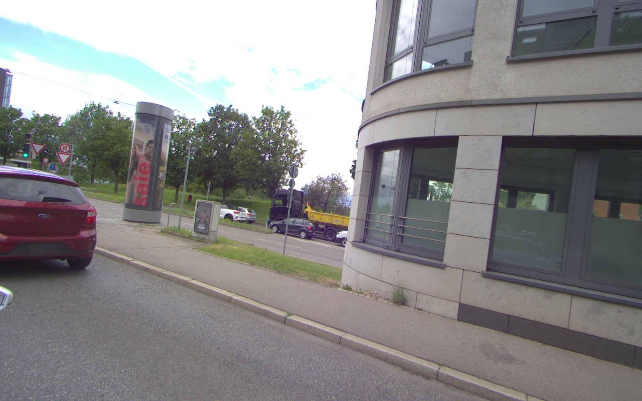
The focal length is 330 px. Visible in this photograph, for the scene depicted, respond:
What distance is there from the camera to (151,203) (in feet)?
45.2

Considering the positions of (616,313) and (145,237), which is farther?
(145,237)

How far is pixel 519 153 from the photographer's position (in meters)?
6.60

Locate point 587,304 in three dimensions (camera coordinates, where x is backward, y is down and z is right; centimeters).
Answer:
(-428, 119, 344)

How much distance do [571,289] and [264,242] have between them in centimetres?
1722

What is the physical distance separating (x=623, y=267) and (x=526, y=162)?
3514 millimetres

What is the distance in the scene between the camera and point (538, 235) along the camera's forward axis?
481 centimetres

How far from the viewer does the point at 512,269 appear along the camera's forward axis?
4913 mm

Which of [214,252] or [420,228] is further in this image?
[214,252]

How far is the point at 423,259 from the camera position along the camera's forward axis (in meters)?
5.57

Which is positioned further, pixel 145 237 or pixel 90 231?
pixel 145 237

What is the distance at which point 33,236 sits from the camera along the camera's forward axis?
4492 mm

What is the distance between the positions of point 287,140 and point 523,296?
28802mm

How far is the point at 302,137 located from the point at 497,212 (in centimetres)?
2904

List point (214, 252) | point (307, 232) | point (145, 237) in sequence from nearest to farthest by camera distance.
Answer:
point (214, 252) → point (145, 237) → point (307, 232)

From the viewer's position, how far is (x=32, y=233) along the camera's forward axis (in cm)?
449

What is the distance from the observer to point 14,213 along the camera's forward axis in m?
4.32

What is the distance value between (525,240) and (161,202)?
13.7 meters

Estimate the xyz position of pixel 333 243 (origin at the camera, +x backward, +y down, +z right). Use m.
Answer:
(-26.97, 2.65, 0.88)

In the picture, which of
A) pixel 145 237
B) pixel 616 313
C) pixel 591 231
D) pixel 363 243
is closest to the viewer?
pixel 616 313

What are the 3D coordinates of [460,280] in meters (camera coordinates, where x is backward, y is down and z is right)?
(-5.08, 1.06, 2.12)

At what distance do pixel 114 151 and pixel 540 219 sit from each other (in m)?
45.1

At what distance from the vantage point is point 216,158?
4012 cm
